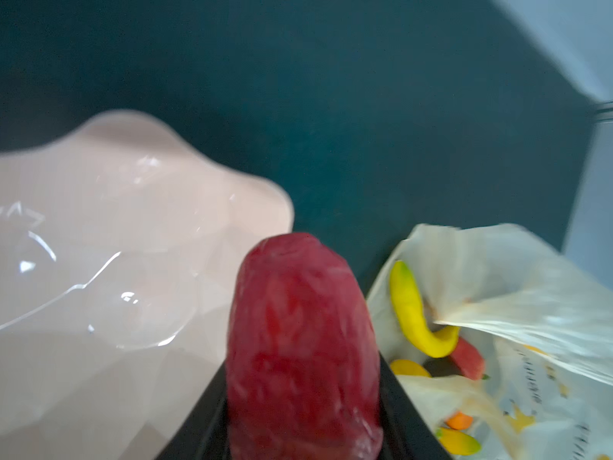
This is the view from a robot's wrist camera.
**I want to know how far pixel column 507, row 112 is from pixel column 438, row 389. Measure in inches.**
15 inches.

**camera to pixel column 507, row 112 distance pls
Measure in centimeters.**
39 centimeters.

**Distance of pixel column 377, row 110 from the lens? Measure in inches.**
11 inches.

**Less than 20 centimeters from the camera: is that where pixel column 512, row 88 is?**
Nope.

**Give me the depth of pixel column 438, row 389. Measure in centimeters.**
25 centimeters.

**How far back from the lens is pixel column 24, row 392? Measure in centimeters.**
16 centimeters.

